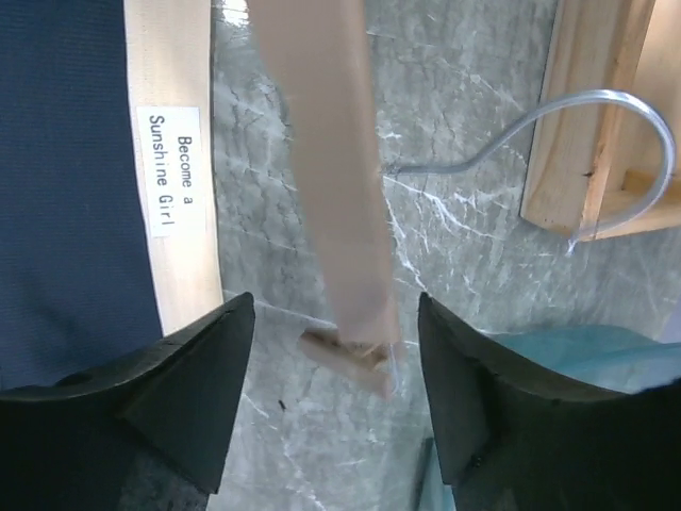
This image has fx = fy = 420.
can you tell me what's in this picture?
two dark gripper fingers reach over a grey marbled surface with a blurry tan object between them, surrounded by a navy item with a pale labelled strip, a wooden box-like piece, a clear curved strand and a see-through teal item.
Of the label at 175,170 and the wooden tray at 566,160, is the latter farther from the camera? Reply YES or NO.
YES.
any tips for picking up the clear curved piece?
pinch it gently along its thin length so it doesn't slip or bend.
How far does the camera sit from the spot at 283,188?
About 23.9 centimeters.
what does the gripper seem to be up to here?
handling a long tan object
